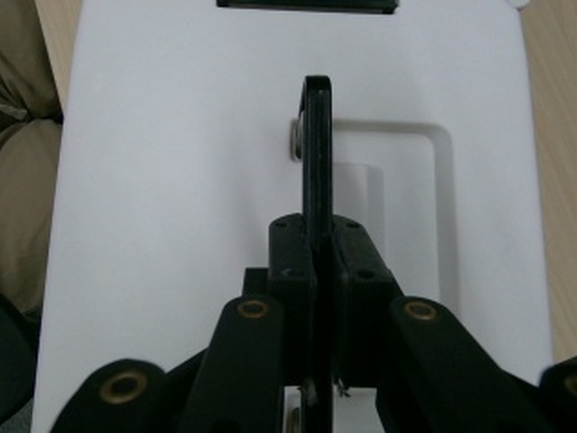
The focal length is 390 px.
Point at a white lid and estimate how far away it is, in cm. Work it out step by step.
Position in the image: (164, 181)
Opposite edges: (54, 217), (536, 180)
Size in the image = √((536 − 54)² + (217 − 180)²) = 483 px
Physical size ≈ 16.1 cm
Distance from the camera = focal length × physical size ÷ size in the image = 390 × 16.1 ÷ 483 = 13.0 cm
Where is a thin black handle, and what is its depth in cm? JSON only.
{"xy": [316, 152], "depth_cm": 9.5}
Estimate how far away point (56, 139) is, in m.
0.434
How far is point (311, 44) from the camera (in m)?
0.136
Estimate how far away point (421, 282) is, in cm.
12.8
